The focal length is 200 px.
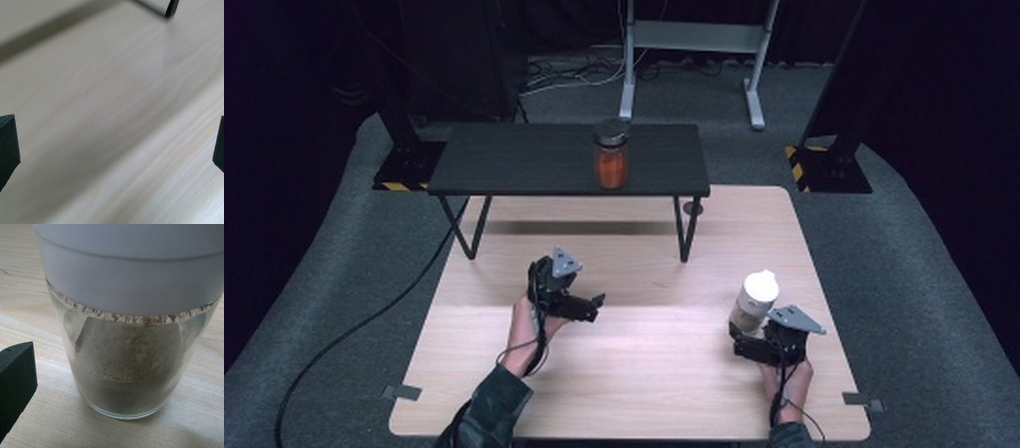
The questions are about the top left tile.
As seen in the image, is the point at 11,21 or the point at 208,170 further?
the point at 11,21

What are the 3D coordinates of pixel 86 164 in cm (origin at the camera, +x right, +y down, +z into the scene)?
(-2.5, 5.0, 19.1)

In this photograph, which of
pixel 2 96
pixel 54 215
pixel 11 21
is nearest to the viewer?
pixel 54 215

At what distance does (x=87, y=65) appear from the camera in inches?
10.37

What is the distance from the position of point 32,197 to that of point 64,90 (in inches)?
4.80

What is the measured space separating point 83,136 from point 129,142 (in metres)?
0.047

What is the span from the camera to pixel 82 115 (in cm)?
21.9

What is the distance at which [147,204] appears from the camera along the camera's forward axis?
0.578 ft

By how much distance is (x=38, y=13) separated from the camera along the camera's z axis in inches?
12.82

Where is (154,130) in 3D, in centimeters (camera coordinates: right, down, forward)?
(4.4, 1.9, 21.6)

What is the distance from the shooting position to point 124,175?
188 millimetres

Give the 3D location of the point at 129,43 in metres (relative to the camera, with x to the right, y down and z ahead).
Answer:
(0.024, -0.098, 0.292)

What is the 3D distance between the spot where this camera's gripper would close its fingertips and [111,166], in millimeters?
89

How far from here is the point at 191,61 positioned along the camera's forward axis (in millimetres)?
279

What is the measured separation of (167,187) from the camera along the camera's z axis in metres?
0.186

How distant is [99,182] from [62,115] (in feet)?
0.269

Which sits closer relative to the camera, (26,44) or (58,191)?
(58,191)

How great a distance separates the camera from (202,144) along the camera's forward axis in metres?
0.212

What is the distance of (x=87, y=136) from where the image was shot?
206 mm

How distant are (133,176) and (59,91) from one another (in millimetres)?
127

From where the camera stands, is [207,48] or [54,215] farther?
[207,48]

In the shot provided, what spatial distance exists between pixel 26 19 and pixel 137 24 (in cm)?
17.8

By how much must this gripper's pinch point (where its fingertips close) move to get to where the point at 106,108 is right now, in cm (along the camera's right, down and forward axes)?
(-0.7, -1.1, 11.2)

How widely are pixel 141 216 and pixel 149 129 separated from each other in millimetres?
84

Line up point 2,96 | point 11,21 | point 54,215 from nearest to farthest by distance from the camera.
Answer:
point 54,215
point 2,96
point 11,21

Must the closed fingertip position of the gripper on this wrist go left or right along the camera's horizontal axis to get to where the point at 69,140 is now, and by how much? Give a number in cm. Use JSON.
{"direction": "left", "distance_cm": 4.4}

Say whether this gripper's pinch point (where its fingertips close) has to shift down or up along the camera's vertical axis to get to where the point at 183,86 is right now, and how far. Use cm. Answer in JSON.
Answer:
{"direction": "up", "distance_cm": 3.9}
